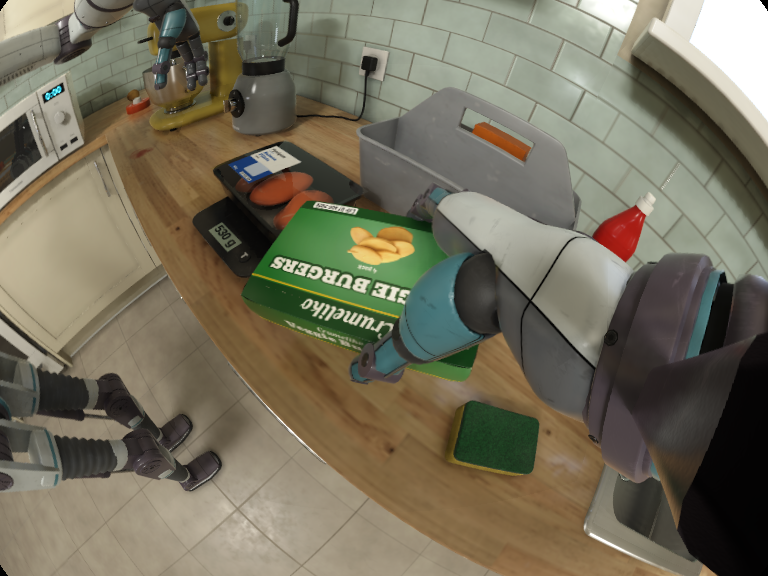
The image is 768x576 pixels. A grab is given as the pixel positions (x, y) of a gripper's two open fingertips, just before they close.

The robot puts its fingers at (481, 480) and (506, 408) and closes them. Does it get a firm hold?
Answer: Yes

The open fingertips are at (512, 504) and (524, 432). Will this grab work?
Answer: No

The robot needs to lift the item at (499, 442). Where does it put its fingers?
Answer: [[481, 480], [491, 403]]

